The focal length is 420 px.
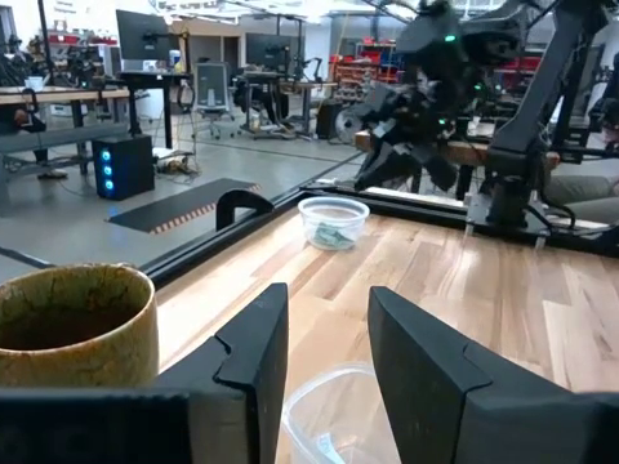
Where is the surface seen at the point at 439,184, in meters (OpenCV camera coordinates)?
(0.156, -0.057, 0.509)

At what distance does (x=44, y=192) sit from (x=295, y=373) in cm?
393.1

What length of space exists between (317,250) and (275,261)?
2.76 inches

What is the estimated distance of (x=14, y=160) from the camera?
3.749 metres

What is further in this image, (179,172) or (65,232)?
(179,172)

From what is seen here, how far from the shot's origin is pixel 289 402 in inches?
12.66

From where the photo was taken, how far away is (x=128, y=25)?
3492 mm

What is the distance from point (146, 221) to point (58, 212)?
739mm

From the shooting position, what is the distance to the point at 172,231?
9.389 ft

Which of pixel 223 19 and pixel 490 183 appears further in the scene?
pixel 223 19

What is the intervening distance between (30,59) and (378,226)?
11.577ft

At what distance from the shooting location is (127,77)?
3606 millimetres

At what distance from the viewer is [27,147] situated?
310.5 cm

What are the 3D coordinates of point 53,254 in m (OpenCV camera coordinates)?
(-1.550, 0.137, 2.461)

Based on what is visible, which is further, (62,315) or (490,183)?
(490,183)

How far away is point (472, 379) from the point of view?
0.061 m

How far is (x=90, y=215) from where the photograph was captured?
3.065m

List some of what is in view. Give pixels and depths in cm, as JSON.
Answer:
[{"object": "mid-table cup", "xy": [325, 415], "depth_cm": 31.6}]
